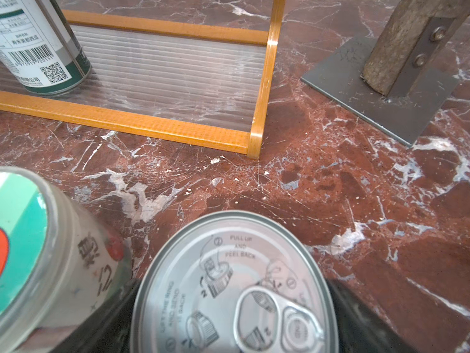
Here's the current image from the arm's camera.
### what correction lines the end effector up with the silver pull-tab tin at [231, 286]? horizontal and vertical
Answer in a sentence.
For a straight-on approach to the silver pull-tab tin at [231, 286], shift the end effector 1mm left and 10mm up.

